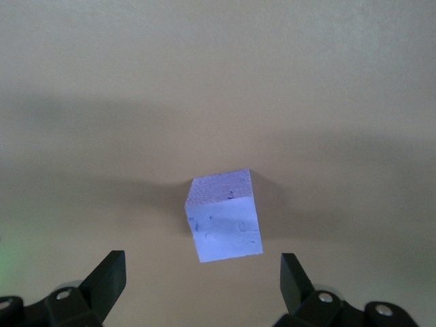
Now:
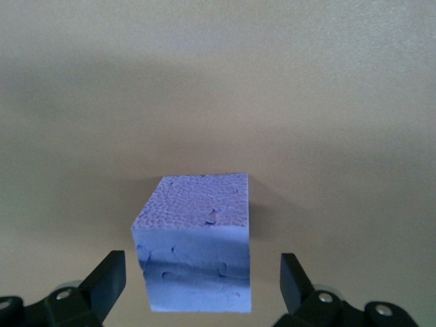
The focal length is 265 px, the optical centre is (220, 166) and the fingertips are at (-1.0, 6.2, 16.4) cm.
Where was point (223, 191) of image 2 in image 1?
[235, 181]
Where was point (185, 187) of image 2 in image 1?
[210, 182]
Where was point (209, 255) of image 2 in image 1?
[233, 218]
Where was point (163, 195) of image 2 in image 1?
[197, 188]
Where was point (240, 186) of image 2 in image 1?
[245, 176]
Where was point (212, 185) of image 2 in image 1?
[227, 178]
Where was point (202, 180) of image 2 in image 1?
[220, 176]
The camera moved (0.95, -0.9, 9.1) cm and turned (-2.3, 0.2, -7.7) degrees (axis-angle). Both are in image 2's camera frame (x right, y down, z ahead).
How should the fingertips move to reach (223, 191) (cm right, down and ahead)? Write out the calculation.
Same point in image 1: (235, 181)
Lens distortion: small
With the camera's turn undone = (235, 181) rotated by (2.3, -0.2, 7.7) degrees = (233, 172)
Shift in y = 172 − 191 = -19 px
Pixels from centre = 172 − 166 = 6 px
Depth = (focal length × move down − pixels from centre × move ahead) ÷ shift = (265 × (-0.9) − 6 × 9.1) ÷ (-19) = (-238.5 − 54.6) ÷ (-19) = -293.1 ÷ (-19) = 15.4 cm
Right of the camera = (x − centre x) × depth ÷ focal length = (223 − 220) × 15.4 ÷ 265 = 0.2 cm
Down from the camera = (y − centre y) × depth ÷ focal length = (191 − 166) × 15.4 ÷ 265 = 1.5 cm
Offset = (right, down, depth) − fingertips = (0.2, 1.5, 15.4) − (-1.0, 6.2, 16.4) = (1.2, -4.7, -1.0) cm
Between the fingers? no
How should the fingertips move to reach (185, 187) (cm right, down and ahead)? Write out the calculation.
Same point in image 1: (210, 182)
Lens distortion: small
With the camera's turn undone = (210, 182) rotated by (2.3, -0.2, 7.7) degrees = (208, 170)
Shift in x = 208 − 185 = 23 px
Pixels from centre = 208 − 220 = -12 px
Depth = (focal length × move right − pixels from centre × move ahead) ÷ shift = (265 × 0.95 − (-12) × 9.1) ÷ 23 = (251.75 − (-109.2)) ÷ 23 = 360.95 ÷ 23 = 15.7 cm
Right of the camera = (x − centre x) × depth ÷ focal length = (185 − 220) × 15.7 ÷ 265 = -2.1 cm
Down from the camera = (y − centre y) × depth ÷ focal length = (187 − 166) × 15.7 ÷ 265 = 1.2 cm
Offset = (right, down, depth) − fingertips = (-2.1, 1.2, 15.7) − (-1.0, 6.2, 16.4) = (-1.1, -5.0, -0.7) cm
Between the fingers? no
